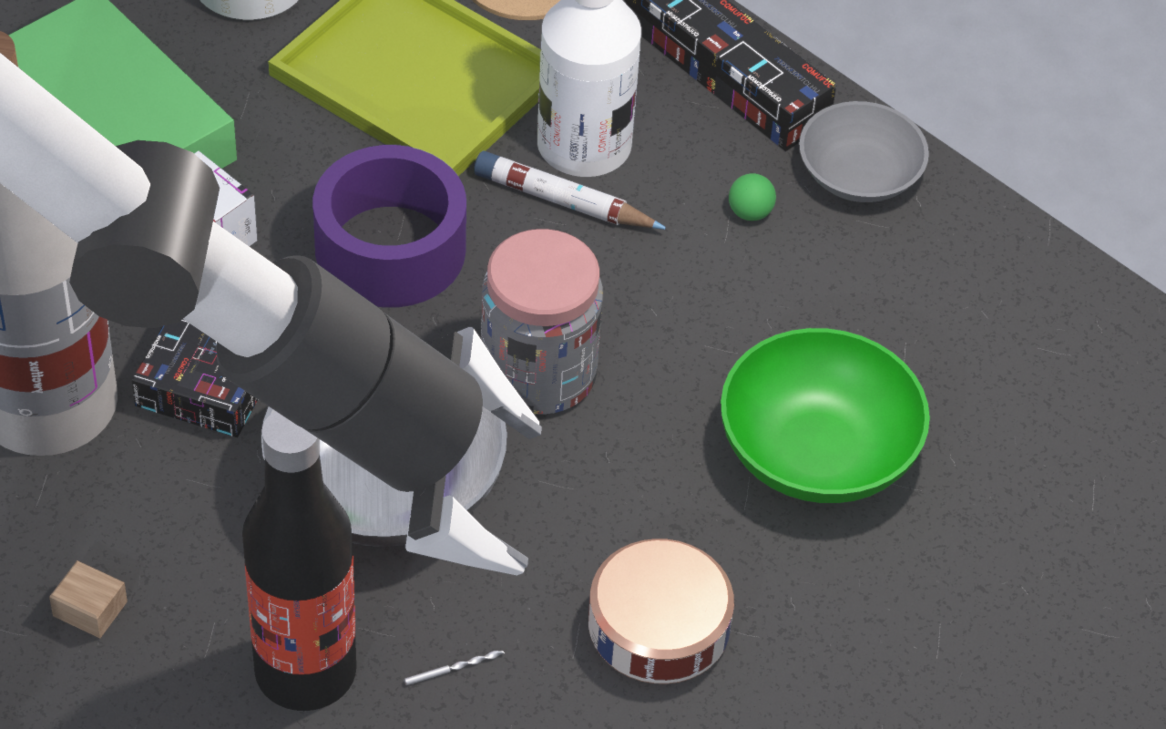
Prompt: What is the distance between the camera and the marker at (560, 191) in metres? Just the number.
Response: 1.90

Prompt: What's the range from the camera to the block at (88, 599) in metres? Just the number.
Response: 1.68

Prompt: Is the spot at (900, 101) located more distant from the camera compared to the bowl at (824, 415)?
Response: Yes.

Prompt: Is the gap between the camera and the spot at (6, 316) smaller than 3 m?
Response: Yes.

